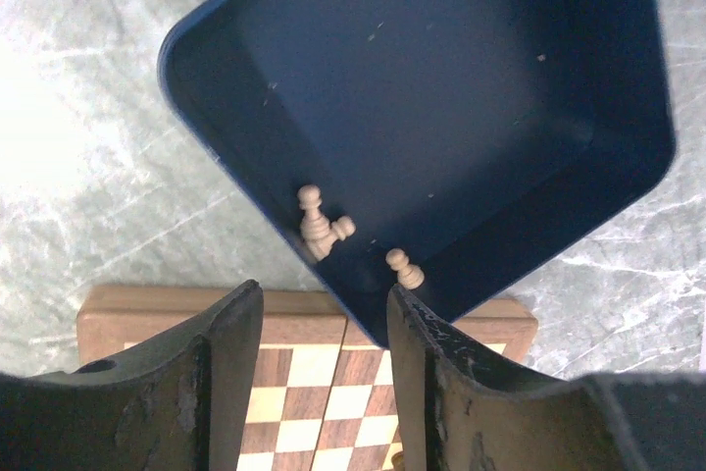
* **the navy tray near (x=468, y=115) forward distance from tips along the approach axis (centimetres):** 12.2
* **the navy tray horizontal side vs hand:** right
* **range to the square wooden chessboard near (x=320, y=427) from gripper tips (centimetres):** 17.8
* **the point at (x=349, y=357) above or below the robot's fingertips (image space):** below
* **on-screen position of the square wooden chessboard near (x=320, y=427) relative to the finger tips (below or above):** below
